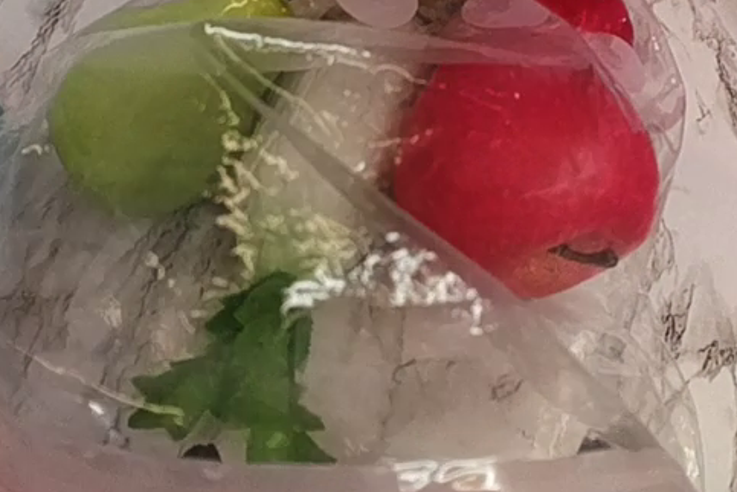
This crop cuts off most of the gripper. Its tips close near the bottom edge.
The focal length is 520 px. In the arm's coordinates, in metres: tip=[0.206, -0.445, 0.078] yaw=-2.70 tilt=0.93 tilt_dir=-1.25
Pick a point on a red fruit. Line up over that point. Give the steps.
Red fruit: at (528, 165)
Where the gripper would land: (368, 472)
Error right in the image ≈ 0.029 m
Error up in the image ≈ 0.065 m
Image right, in the arm's axes = (cos(yaw), sin(yaw)) = (cos(-2.70), sin(-2.70)) = (-0.904, -0.427)
Image up, in the arm's axes = (-sin(yaw), cos(yaw)) = (0.427, -0.904)
Move = error right × image right + error up × image up = 0.029 × (-0.904, -0.427) + 0.065 × (0.427, -0.904) = (0.002, -0.071) m
Goal = tip + move = (0.206, -0.445) + (0.002, -0.071) = (0.208, -0.516) m
Length of the move = √(0.002² + (-0.071)²) = 0.071 m
Lined up already (within 0.02 m)? 0.071 ≥ 0.02, so no
